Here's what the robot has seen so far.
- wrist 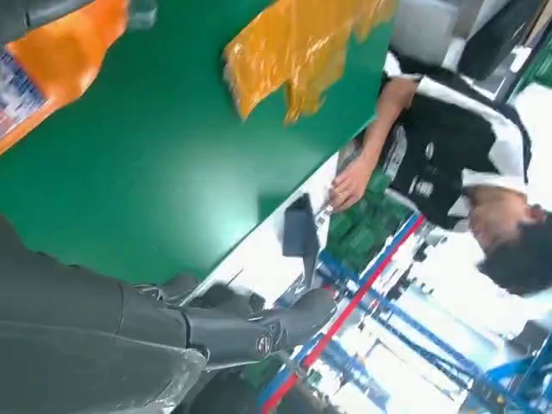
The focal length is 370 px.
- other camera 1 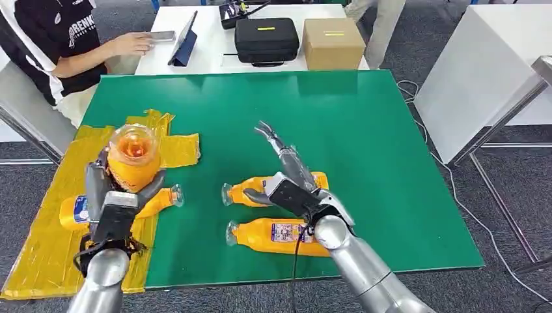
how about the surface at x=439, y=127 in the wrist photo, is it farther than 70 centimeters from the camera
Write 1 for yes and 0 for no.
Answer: 1
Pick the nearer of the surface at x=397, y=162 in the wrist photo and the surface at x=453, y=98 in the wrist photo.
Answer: surface at x=453, y=98 in the wrist photo
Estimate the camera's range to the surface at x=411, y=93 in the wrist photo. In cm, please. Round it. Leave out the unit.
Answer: 106
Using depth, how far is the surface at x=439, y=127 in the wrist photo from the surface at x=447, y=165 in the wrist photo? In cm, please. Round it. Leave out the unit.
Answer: 11
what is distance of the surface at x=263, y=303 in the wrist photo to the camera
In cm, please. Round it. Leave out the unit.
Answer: 111
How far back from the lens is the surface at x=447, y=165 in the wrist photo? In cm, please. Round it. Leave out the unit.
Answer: 110
